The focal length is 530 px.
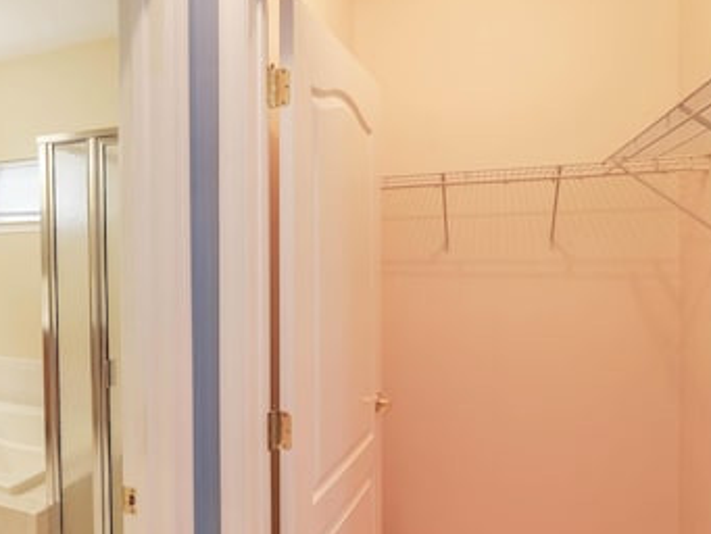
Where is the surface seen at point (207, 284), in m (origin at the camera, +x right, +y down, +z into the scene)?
(-0.31, 0.04, 1.05)

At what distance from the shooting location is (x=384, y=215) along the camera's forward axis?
8.59ft

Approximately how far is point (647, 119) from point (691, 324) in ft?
2.66

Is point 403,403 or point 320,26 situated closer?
point 320,26

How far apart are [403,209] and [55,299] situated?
1.59 m

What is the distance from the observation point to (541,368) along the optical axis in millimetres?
2499

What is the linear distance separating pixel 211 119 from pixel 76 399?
148 cm

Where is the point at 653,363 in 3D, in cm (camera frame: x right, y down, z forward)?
(112, 38, 240)

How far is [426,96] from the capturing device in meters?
2.54

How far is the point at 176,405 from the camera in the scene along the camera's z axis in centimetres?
99

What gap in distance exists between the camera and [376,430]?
71.6 inches

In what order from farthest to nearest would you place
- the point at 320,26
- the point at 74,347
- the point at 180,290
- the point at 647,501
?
the point at 647,501, the point at 74,347, the point at 320,26, the point at 180,290

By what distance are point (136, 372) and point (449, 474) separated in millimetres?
1935

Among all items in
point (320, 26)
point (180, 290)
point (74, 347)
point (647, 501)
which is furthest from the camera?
point (647, 501)

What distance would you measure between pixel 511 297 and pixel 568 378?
0.40 meters

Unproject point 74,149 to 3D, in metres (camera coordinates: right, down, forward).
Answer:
(-1.11, -0.47, 1.91)

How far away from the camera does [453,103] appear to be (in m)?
2.52

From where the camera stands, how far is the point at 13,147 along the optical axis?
2.94 metres

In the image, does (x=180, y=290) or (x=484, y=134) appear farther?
(x=484, y=134)

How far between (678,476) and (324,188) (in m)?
1.95

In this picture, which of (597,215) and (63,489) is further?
(597,215)

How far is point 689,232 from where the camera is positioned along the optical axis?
2276 millimetres

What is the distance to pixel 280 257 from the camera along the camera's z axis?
1.17 m
